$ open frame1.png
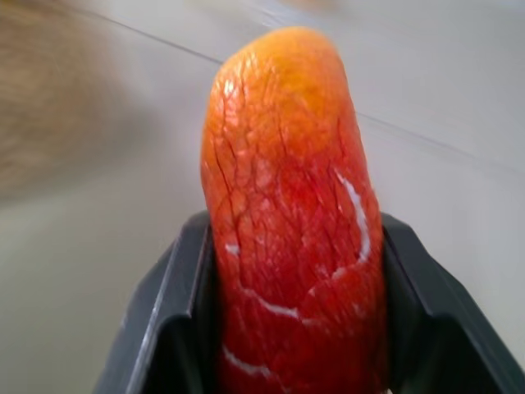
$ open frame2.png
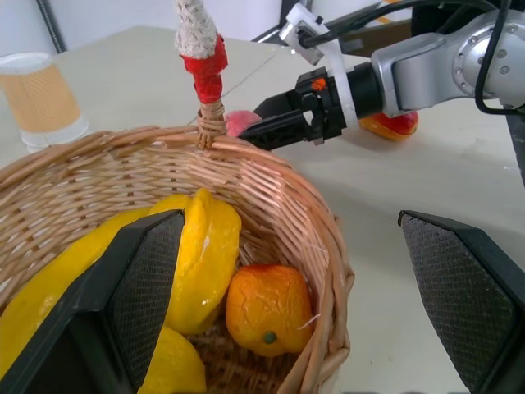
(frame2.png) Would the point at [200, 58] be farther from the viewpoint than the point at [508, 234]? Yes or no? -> no
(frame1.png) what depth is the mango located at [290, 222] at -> I'd say 0.062m.
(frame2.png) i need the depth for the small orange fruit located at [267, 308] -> The depth is 0.171m.
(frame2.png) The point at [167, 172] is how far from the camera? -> That's 0.231m.
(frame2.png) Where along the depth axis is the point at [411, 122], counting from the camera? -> 0.373m, roughly.
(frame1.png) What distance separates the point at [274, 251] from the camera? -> Its depth is about 0.061m.
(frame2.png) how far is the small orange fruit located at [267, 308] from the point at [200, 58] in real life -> ~0.134m
